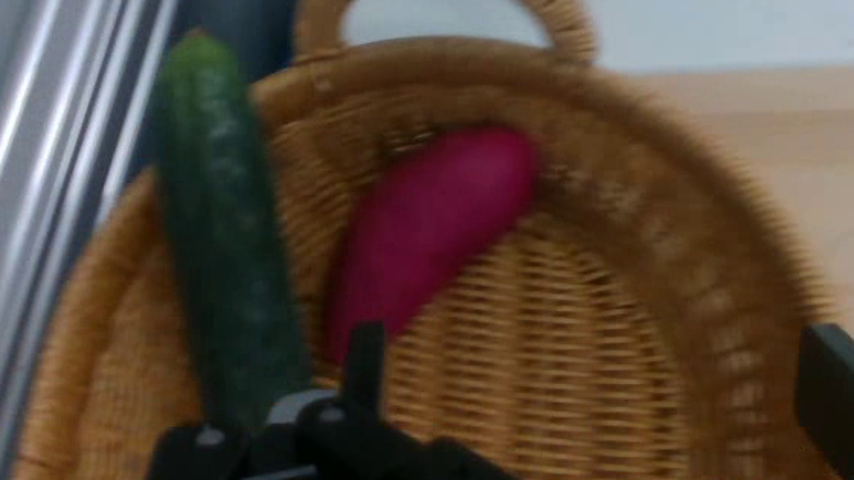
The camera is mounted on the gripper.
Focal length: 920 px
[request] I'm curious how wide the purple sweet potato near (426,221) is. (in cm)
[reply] ~4.6 centimeters
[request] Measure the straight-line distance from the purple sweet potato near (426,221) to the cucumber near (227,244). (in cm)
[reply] ~7.2 centimeters
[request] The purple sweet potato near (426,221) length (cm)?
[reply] ~10.0 centimeters
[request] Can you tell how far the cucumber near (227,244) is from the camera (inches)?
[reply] ~11.9 inches
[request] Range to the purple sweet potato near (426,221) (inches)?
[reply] ~13.1 inches
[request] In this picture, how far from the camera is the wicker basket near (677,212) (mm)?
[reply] ~324 millimeters
